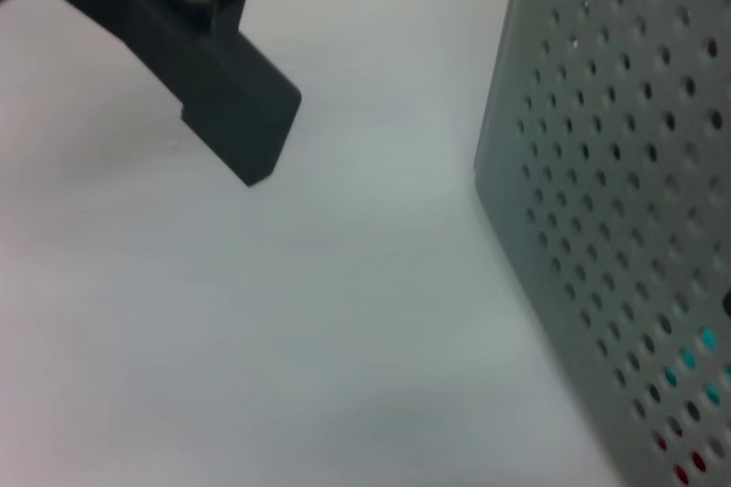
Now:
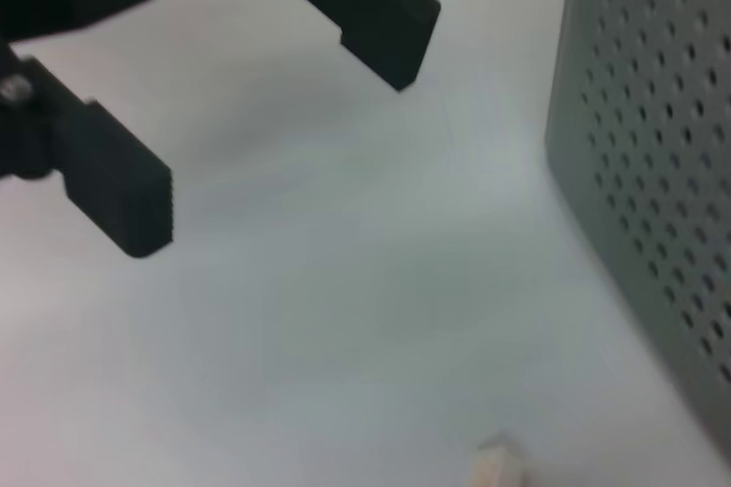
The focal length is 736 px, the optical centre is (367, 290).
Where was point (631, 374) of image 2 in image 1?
[554, 424]
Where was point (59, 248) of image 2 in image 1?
out of view
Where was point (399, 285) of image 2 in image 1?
[306, 312]
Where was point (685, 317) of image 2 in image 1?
[618, 373]
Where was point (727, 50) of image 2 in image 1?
[694, 86]
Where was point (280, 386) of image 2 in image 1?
[161, 427]
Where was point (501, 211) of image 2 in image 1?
[423, 233]
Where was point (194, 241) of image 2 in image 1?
[69, 248]
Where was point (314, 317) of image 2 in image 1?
[207, 345]
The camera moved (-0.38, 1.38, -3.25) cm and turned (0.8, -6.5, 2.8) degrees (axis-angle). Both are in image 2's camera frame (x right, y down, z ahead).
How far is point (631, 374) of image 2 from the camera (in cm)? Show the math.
In image 1: (554, 424)
Lens distortion: small
Without the rotation = (554, 424) rotated by (-0.8, 6.5, -2.8) degrees = (653, 428)
Parallax in y = 428 − 374 = 54 px
Pixels from centre = 428 − 290 = 138 px
Depth = (focal length × move down − pixels from centre × move ahead) ÷ parallax = (736 × 1.38 − 138 × (-3.25)) ÷ 54 = (1015.68 − (-448.5)) ÷ 54 = 1464.18 ÷ 54 = 27.1 cm
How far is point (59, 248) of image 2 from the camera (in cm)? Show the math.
In image 1: out of view, so can't triangulate
Depth by eye ≈ 31.5 cm
